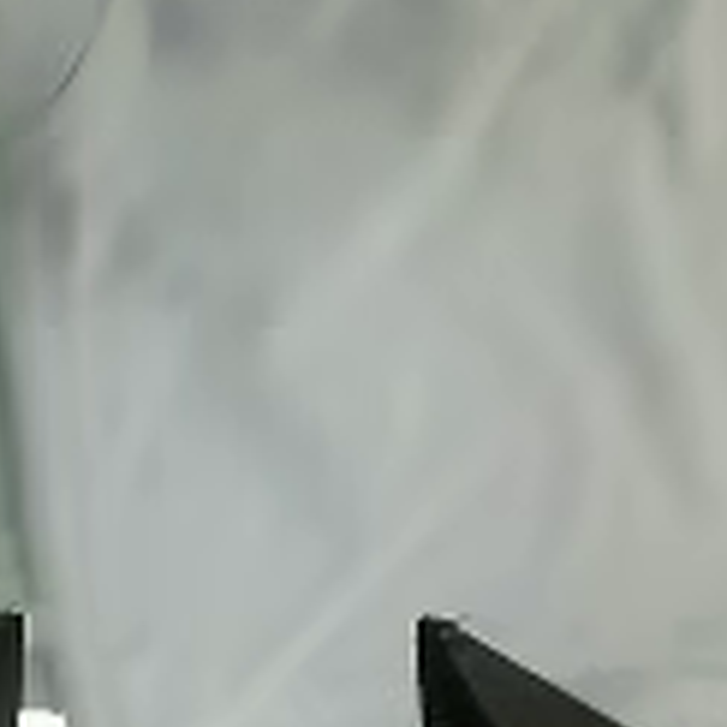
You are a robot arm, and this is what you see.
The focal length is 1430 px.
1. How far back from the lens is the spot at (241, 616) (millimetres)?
Somewhere near 292mm.
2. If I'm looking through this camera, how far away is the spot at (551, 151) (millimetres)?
306mm from the camera.
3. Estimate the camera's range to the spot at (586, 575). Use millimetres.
359mm or so.
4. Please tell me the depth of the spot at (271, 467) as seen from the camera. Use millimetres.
I'd estimate 284mm.
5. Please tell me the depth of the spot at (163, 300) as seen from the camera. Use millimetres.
Maybe 257mm.
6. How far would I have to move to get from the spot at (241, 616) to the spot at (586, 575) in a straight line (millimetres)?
~105mm
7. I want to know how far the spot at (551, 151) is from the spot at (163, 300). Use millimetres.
My estimate is 96mm.
